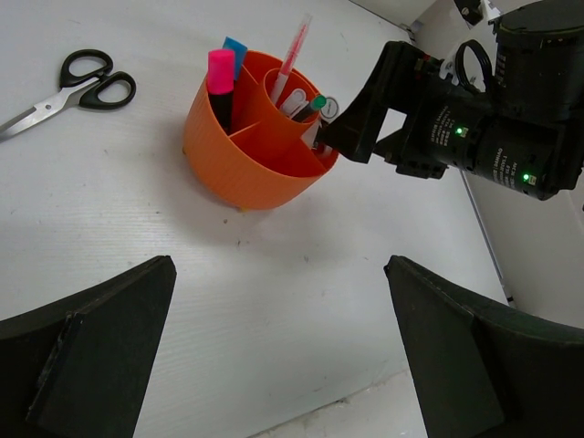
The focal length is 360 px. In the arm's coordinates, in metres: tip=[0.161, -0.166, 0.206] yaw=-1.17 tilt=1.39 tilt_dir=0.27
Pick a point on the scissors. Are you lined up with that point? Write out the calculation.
Scissors: pixel (79, 90)
Where the gripper would land if lowered vertically: (152, 332)
Error right in the image: about -0.104 m
Error up in the image: about 0.209 m
Image right, in the arm's axes = (cos(yaw), sin(yaw)) = (cos(-1.17), sin(-1.17)) = (0.390, -0.921)
Image up, in the arm's axes = (-sin(yaw), cos(yaw)) = (0.921, 0.390)
Move = error right * image right + error up * image up = -0.104 * (0.390, -0.921) + 0.209 * (0.921, 0.390) = (0.152, 0.177) m
New position = tip + move = (0.161, -0.166) + (0.152, 0.177) = (0.313, 0.011) m
Length of the move = sqrt(0.152^2 + 0.177^2) = 0.233 m
Lined up (within 0.02 m)? 0.233 >= 0.02, so no
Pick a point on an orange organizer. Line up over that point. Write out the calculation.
Orange organizer: pixel (260, 166)
Where the gripper would land if lowered vertically: (152, 332)
Error right in the image: about 0.047 m
Error up in the image: about 0.132 m
Image right, in the arm's axes = (cos(yaw), sin(yaw)) = (cos(-1.17), sin(-1.17)) = (0.390, -0.921)
Image up, in the arm's axes = (-sin(yaw), cos(yaw)) = (0.921, 0.390)
Move = error right * image right + error up * image up = 0.047 * (0.390, -0.921) + 0.132 * (0.921, 0.390) = (0.140, 0.008) m
New position = tip + move = (0.161, -0.166) + (0.140, 0.008) = (0.301, -0.158) m
Length of the move = sqrt(0.140^2 + 0.008^2) = 0.140 m
Lined up before moving (within 0.02 m)? 0.140 >= 0.02, so no
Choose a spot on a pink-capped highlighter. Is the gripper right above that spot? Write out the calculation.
Pink-capped highlighter: pixel (222, 58)
Where the gripper would land if lowered vertically: (152, 332)
Error right in the image: about -0.007 m (as if seen from straight overhead; perspective puts the point's pixel right of the landing spot)
Error up in the image: about 0.206 m
Image right, in the arm's axes = (cos(yaw), sin(yaw)) = (cos(-1.17), sin(-1.17)) = (0.390, -0.921)
Image up, in the arm's axes = (-sin(yaw), cos(yaw)) = (0.921, 0.390)
Move = error right * image right + error up * image up = -0.007 * (0.390, -0.921) + 0.206 * (0.921, 0.390) = (0.187, 0.087) m
New position = tip + move = (0.161, -0.166) + (0.187, 0.087) = (0.348, -0.079) m
Length of the move = sqrt(0.187^2 + 0.087^2) = 0.206 m
Lined up (within 0.02 m)? 0.206 >= 0.02, so no
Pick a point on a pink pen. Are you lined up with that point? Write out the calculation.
Pink pen: pixel (286, 67)
Where the gripper would land if lowered vertically: (152, 332)
Error right in the image: about 0.048 m
Error up in the image: about 0.215 m
Image right, in the arm's axes = (cos(yaw), sin(yaw)) = (cos(-1.17), sin(-1.17)) = (0.390, -0.921)
Image up, in the arm's axes = (-sin(yaw), cos(yaw)) = (0.921, 0.390)
Move = error right * image right + error up * image up = 0.048 * (0.390, -0.921) + 0.215 * (0.921, 0.390) = (0.217, 0.040) m
New position = tip + move = (0.161, -0.166) + (0.217, 0.040) = (0.378, -0.126) m
Length of the move = sqrt(0.217^2 + 0.040^2) = 0.221 m
Lined up (within 0.02 m)? 0.221 >= 0.02, so no
